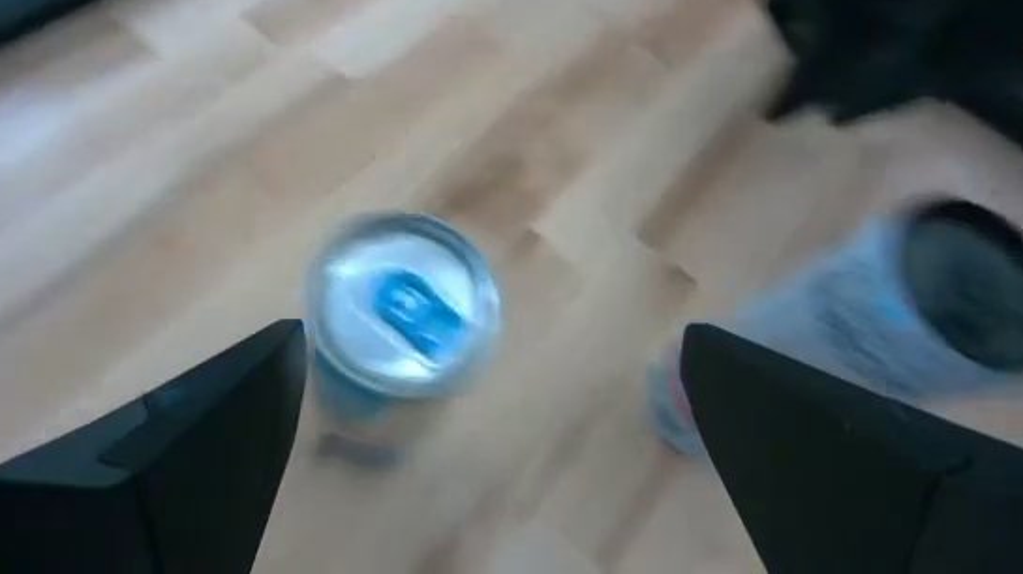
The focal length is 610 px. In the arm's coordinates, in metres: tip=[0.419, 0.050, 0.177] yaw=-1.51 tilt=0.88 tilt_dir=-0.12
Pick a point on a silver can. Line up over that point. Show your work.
Silver can: at (404, 308)
Where the gripper would land: (380, 485)
Gap right in the image ≈ -0.010 m (measured parallel to the ground, though from here the point appears right of the landing spot)
Gap up in the image ≈ 0.026 m
Image right, in the arm's axes = (cos(yaw), sin(yaw)) = (cos(-1.51), sin(-1.51)) = (0.061, -0.998)
Image up, in the arm's axes = (-sin(yaw), cos(yaw)) = (0.998, 0.061)
Move = gap right × image right + gap up × image up = -0.010 × (0.061, -0.998) + 0.026 × (0.998, 0.061) = (0.025, 0.012) m
Target = tip + move = (0.419, 0.050) + (0.025, 0.012) = (0.444, 0.062) m
Length of the move = √(0.025² + 0.012²) = 0.028 m
Lined up already (within 0.02 m)? 0.028 ≥ 0.02, so no
